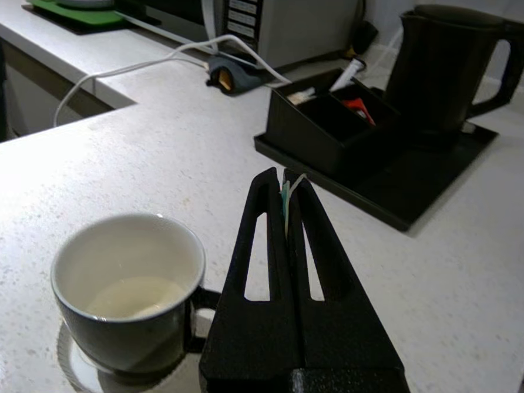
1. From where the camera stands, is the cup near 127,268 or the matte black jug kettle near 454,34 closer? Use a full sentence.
Between the cup near 127,268 and the matte black jug kettle near 454,34, the one that comes first in depth is the cup.
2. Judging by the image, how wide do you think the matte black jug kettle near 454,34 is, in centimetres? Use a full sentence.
The matte black jug kettle near 454,34 is approximately 17.6 cm in width.
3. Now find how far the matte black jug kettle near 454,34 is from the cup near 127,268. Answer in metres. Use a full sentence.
The straight-line distance between the cup near 127,268 and the matte black jug kettle near 454,34 is 0.487 m.
